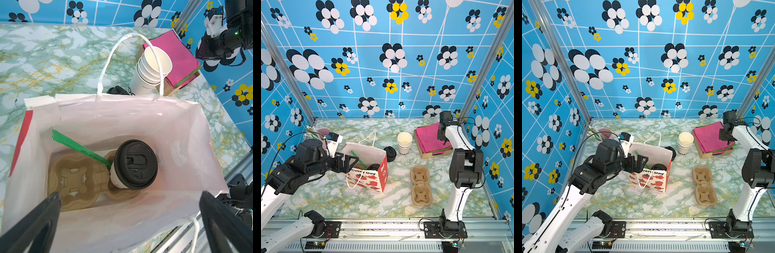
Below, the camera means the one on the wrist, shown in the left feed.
> How wide does the takeout coffee @ <133, 163> measure? Round it.
It's about 9 cm across.
> Judging from the image, how far is the green wrapped straw @ <79, 149> from the takeout coffee @ <133, 163>? Round it.
I'd say 10 cm.
> The brown cup carrier @ <75, 177> or the green wrapped straw @ <79, 149>, which one's closer?
It's the green wrapped straw.
> Find the distance between the paper bag @ <115, 118> and the camera. Round it.
Close to 21 cm.
> Depth reading at the takeout coffee @ <133, 163>? Round it.
Somewhere near 26 cm.
